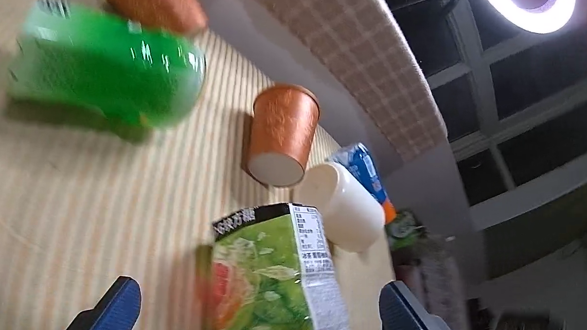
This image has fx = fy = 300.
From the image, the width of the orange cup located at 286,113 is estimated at 6 cm.
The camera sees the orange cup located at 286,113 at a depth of 27 cm.
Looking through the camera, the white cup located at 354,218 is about 30 cm away.
